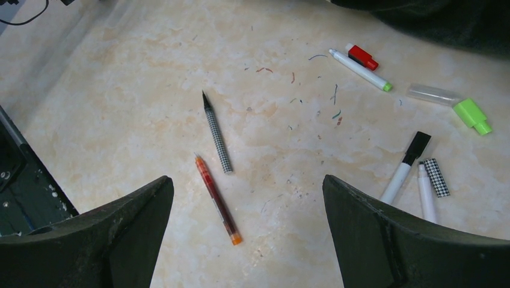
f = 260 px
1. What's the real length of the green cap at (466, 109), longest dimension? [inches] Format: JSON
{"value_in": 1.4}
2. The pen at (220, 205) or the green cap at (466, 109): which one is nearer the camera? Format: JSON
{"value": "green cap"}
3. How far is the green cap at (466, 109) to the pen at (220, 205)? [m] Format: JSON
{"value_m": 0.263}
